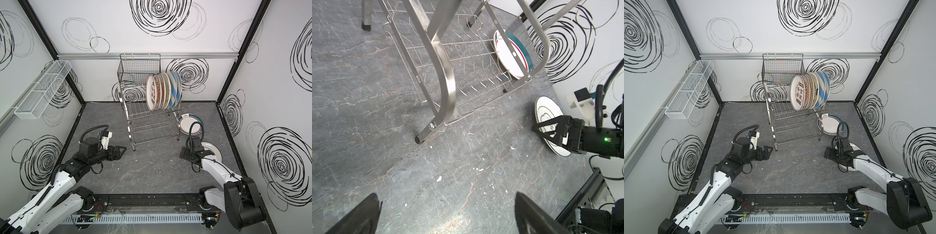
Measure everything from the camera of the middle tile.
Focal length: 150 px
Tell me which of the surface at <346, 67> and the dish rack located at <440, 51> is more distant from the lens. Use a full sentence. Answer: Comparing the surface at <346, 67> with the dish rack located at <440, 51>, the object at greater depth is the surface at <346, 67>.
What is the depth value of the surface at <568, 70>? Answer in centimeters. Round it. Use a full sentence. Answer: In camera coordinates, the surface at <568, 70> has a depth of 71 cm.
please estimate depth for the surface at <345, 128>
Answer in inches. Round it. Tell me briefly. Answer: The surface at <345, 128> is at a depth of 7 in.
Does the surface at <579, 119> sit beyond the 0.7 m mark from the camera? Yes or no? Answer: no
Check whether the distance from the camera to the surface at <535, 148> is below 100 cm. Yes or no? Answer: yes
